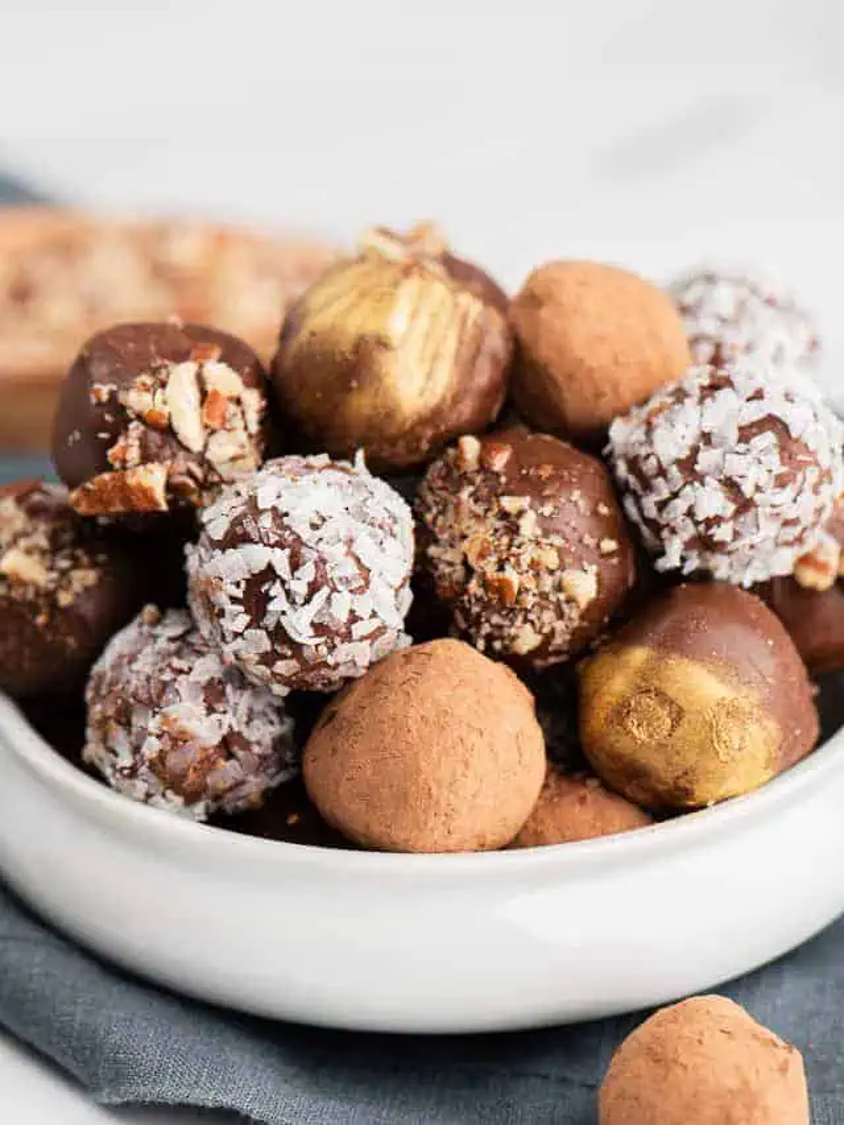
Along the camera's viewing axis, the chocolate truffle @ column 427, row 753 is 11 inches out.
